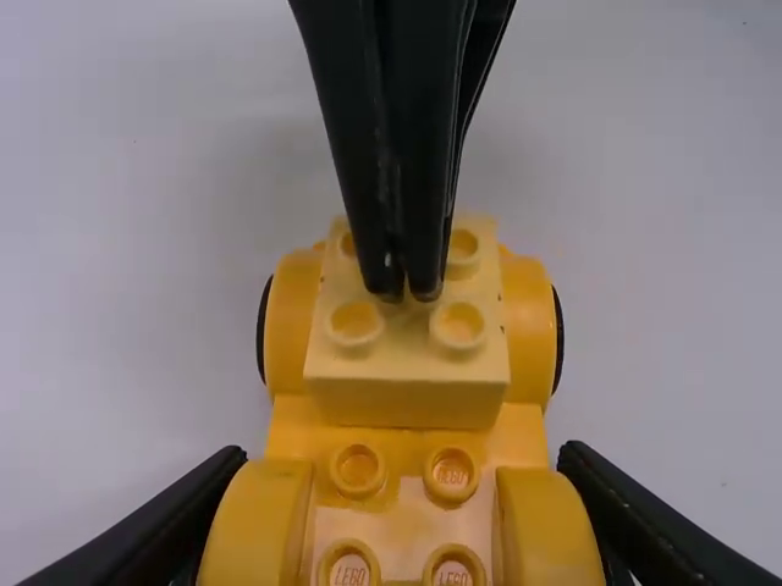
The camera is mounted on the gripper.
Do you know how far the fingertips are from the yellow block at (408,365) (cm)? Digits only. 3.2
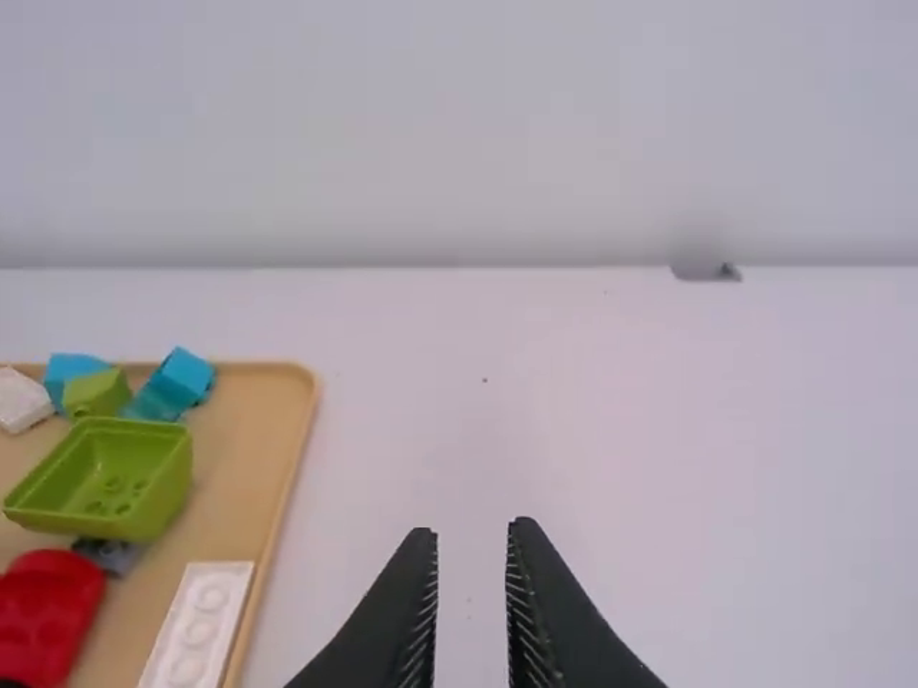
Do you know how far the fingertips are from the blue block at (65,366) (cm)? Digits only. 38.0
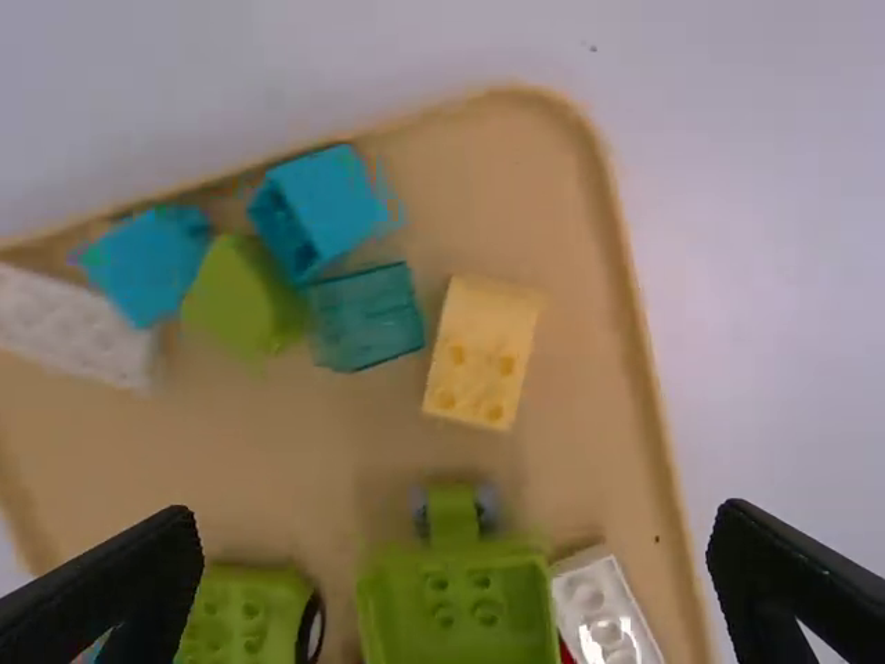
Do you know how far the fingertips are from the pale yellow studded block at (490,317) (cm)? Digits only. 9.9
